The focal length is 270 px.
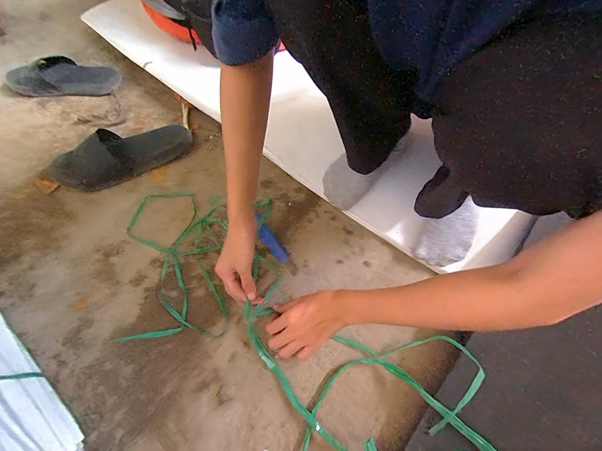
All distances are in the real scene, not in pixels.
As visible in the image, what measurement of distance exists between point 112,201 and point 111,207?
0.049 feet

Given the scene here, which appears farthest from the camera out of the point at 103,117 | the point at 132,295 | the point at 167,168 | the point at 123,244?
the point at 103,117

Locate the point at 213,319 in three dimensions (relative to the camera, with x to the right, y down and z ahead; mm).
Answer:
(-141, 152, 444)

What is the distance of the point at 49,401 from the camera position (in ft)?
1.215

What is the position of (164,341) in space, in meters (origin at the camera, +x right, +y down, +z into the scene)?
(-0.214, 0.182, 0.429)

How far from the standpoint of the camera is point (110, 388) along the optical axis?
1.323 feet

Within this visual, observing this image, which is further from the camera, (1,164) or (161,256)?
(1,164)

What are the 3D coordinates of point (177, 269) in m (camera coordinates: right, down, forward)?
(-0.219, 0.078, 0.486)

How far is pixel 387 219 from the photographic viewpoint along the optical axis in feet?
1.640

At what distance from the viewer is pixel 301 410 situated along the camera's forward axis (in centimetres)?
37.7

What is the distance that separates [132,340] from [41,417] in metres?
0.124

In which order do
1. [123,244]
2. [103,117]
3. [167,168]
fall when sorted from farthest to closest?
[103,117], [167,168], [123,244]

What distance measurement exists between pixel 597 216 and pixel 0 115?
3.755 ft

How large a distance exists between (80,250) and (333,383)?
50.4 cm

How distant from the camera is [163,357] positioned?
419 millimetres

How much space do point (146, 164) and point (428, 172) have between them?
579mm

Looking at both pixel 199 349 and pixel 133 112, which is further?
pixel 133 112

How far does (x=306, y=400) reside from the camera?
0.387m

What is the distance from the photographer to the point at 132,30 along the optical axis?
712 millimetres

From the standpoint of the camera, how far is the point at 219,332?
432 millimetres

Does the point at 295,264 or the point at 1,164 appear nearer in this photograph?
the point at 295,264

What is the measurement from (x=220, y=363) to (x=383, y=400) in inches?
9.53

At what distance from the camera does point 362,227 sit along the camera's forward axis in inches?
20.47
